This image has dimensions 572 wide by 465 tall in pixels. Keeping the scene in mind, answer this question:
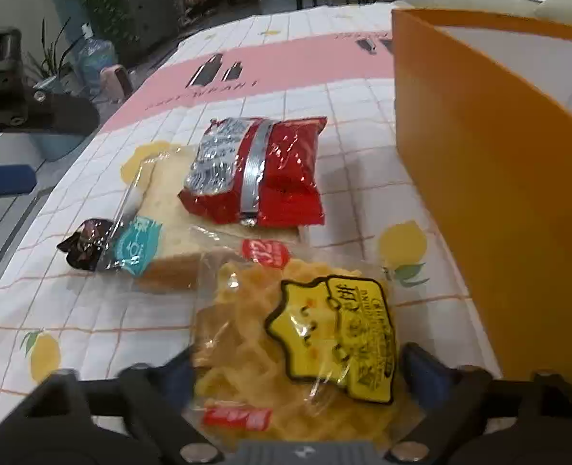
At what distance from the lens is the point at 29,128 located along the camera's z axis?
0.11m

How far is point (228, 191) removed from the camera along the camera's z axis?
7.76 inches

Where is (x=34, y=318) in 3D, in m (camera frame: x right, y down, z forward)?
(-0.188, 0.058, 0.213)

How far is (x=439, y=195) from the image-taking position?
7.71 inches

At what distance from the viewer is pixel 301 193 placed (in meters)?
0.20

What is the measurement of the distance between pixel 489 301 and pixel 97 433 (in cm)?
16.0

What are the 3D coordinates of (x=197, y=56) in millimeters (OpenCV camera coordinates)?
(-181, -357, 653)

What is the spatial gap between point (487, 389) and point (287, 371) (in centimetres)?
5.8

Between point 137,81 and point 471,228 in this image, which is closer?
point 471,228

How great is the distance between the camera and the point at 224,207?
0.20 m

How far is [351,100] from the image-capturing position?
361 mm

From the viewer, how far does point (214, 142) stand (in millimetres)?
224

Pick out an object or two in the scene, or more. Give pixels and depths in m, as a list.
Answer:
- orange box (527, 209): 0.105 m
- yellow waffle pack (297, 338): 0.108 m

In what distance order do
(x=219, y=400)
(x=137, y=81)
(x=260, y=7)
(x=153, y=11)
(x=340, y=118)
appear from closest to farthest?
(x=219, y=400) → (x=340, y=118) → (x=137, y=81) → (x=153, y=11) → (x=260, y=7)

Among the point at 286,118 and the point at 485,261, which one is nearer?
the point at 485,261

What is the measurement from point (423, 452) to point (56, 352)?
0.22m

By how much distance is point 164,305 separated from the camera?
203 millimetres

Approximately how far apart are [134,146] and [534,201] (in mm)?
385
